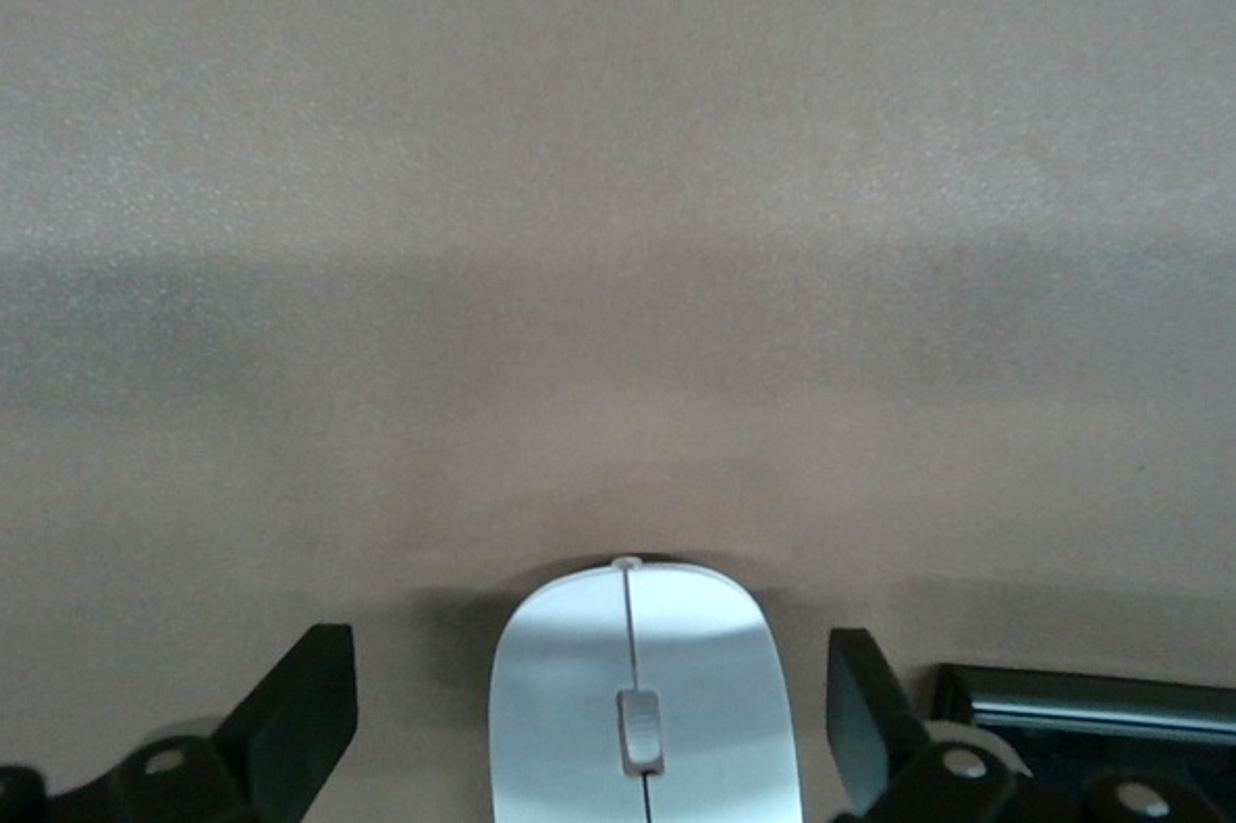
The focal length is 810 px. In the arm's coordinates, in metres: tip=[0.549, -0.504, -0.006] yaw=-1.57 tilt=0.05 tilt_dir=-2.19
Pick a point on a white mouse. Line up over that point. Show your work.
White mouse: pixel (636, 726)
Spot straight below the gripper: (591, 675)
Gap right in the picture ≈ 0.008 m
Gap up in the picture ≈ 0.001 m
Picture right, in the arm's axes = (cos(yaw), sin(yaw)) = (cos(-1.57), sin(-1.57)) = (0.001, -1.000)
Picture up, in the arm's axes = (-sin(yaw), cos(yaw)) = (1.000, 0.001)
Move = gap right * picture right + gap up * picture up = 0.008 * (0.001, -1.000) + 0.001 * (1.000, 0.001) = (0.001, -0.008) m
Target = tip + move = (0.549, -0.504) + (0.001, -0.008) = (0.550, -0.512) m
Length of the move = sqrt(0.001^2 + (-0.008)^2) = 0.008 m
Lined up before the move (within 0.02 m)? 0.008 < 0.02, so yes
